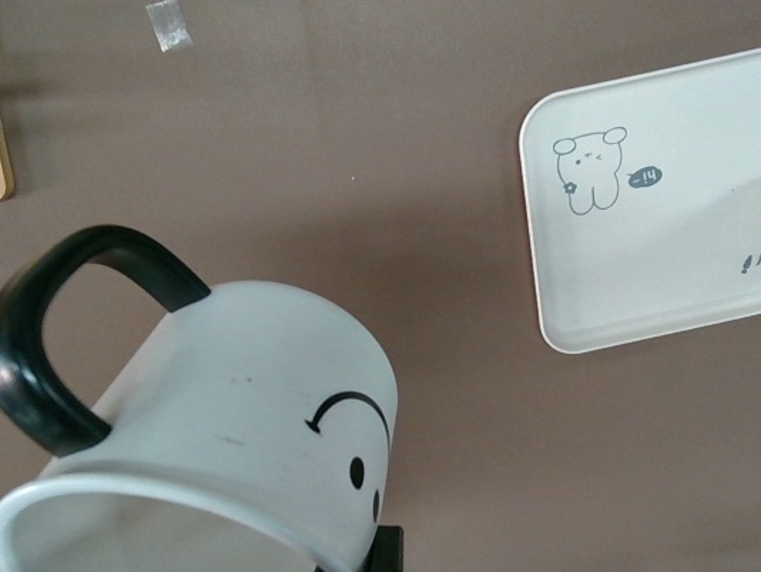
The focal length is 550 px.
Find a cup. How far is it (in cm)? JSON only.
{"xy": [220, 477], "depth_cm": 11.7}
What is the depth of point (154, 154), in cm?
41.5
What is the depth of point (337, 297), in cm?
47.0
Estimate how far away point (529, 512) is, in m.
0.58
